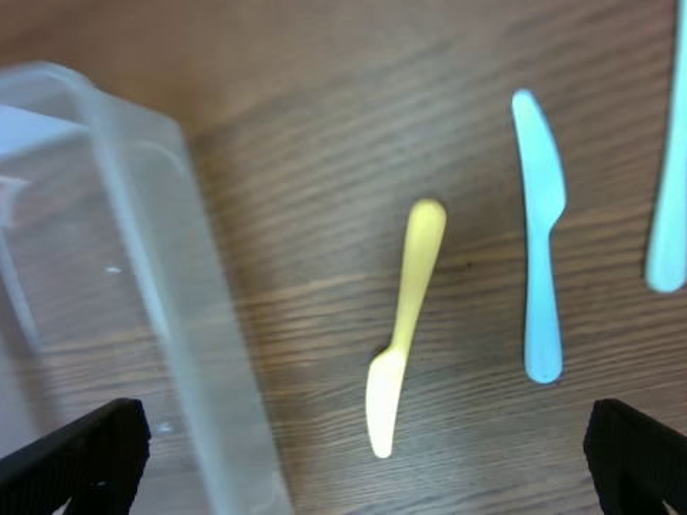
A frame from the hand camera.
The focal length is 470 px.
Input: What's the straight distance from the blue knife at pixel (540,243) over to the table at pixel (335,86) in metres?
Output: 0.156 m
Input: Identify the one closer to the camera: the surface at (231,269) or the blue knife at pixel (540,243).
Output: the blue knife at pixel (540,243)
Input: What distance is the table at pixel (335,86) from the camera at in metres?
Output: 0.282 m
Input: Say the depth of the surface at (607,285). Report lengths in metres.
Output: 0.271 m
